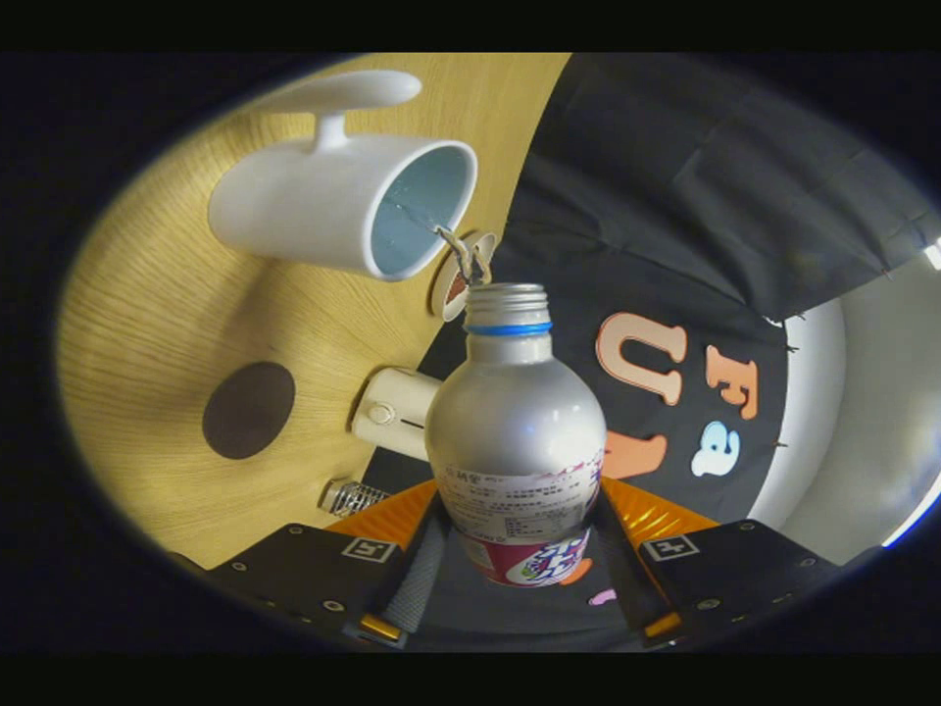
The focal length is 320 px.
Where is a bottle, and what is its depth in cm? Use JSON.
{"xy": [515, 418], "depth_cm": 9.3}
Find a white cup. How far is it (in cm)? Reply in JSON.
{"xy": [335, 202], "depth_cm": 7.0}
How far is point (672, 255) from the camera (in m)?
0.819
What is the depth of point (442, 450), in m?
0.101
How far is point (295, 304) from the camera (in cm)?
19.5
